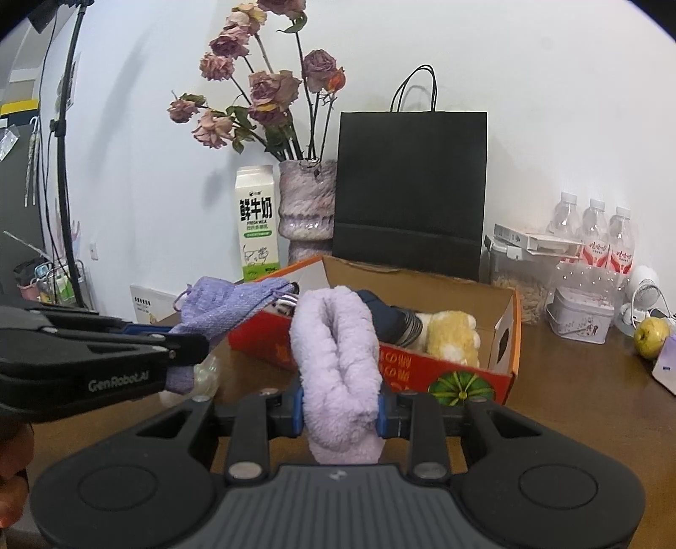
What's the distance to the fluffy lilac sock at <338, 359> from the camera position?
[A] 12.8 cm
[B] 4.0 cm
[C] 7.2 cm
A
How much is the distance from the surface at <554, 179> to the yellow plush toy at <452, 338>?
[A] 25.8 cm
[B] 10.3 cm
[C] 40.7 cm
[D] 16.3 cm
C
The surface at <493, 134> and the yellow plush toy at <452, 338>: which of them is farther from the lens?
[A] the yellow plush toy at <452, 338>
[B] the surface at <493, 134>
B
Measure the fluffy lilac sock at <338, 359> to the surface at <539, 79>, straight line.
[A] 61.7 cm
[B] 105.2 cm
A
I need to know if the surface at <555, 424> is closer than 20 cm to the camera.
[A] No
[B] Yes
A
